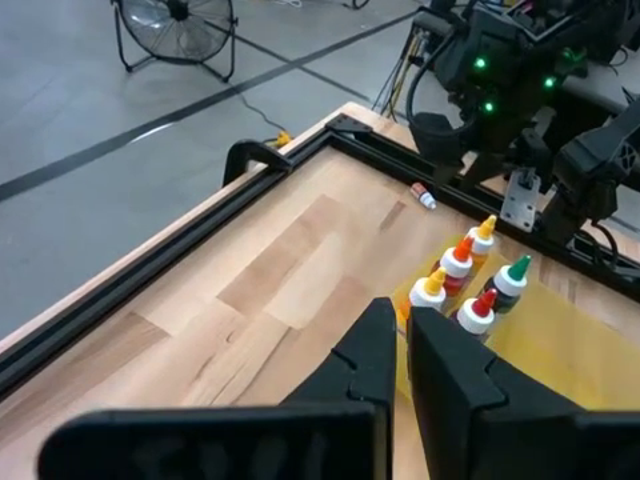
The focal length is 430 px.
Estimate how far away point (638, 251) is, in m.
0.70
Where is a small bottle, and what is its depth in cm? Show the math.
Position in the image: (456, 260)
Edges: (437, 263), (467, 279)
Apparent size = sqrt((467 - 437)^2 + (279 - 263)^2) = 34 px
True size: about 3.2 cm
Distance from the camera = focal length * true size / apparent size = 430 * 3.2 / 34 = 40.5 cm
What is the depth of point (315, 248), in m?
0.50
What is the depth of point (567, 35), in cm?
39.7
